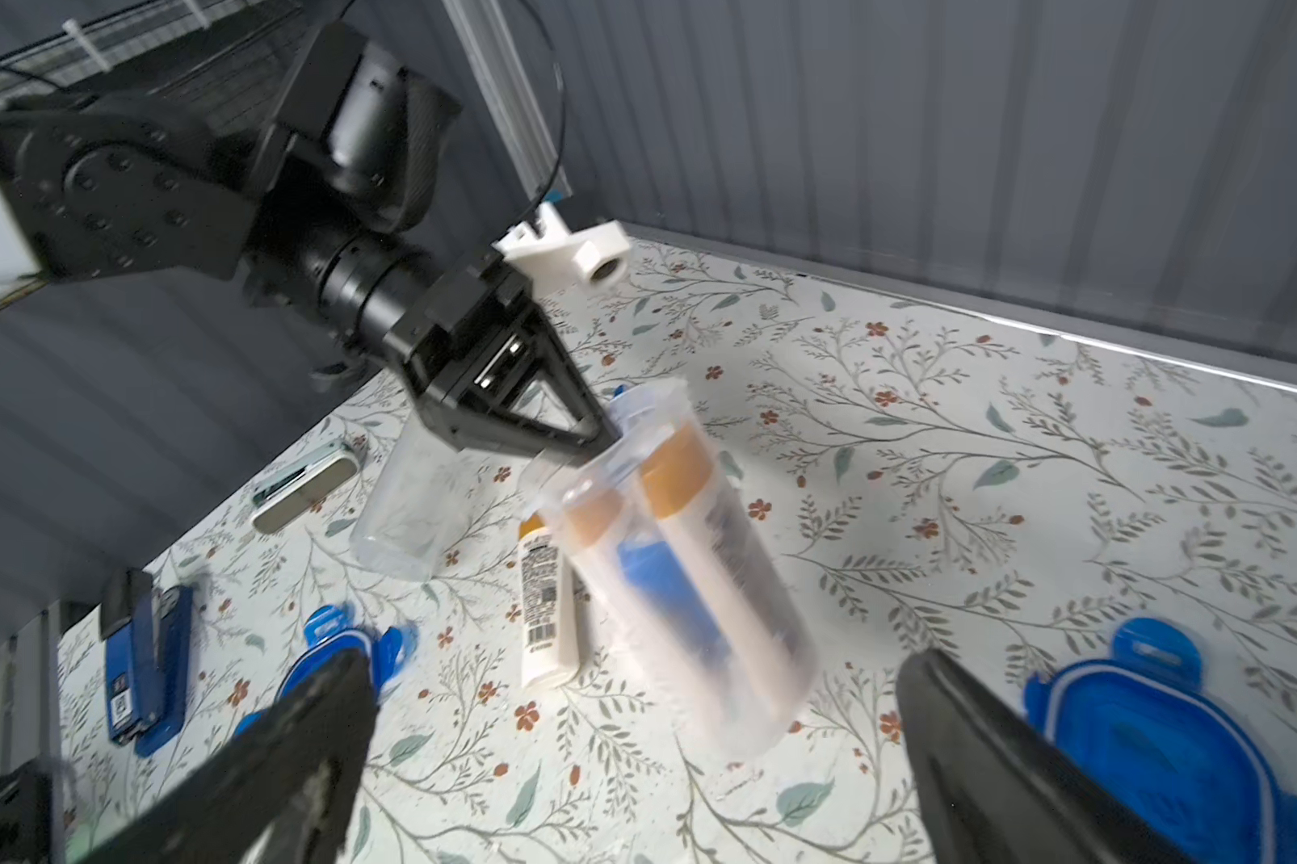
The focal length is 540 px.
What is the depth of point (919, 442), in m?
0.400
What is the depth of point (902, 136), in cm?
45.5
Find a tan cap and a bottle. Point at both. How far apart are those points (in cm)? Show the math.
Tan cap: pixel (676, 471), depth ≈ 20.9 cm
Bottle: pixel (551, 664), depth ≈ 33.9 cm
Offset across the image ≈ 15.2 cm
Depth offset = 33.9 - 20.9 = 13.0 cm
Total distance = √(offset across the image² + depth offset²) = √(15.2² + 13.0²) = 20.0 cm
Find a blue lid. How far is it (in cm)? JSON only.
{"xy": [1122, 710], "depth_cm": 26.8}
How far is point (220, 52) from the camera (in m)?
0.507
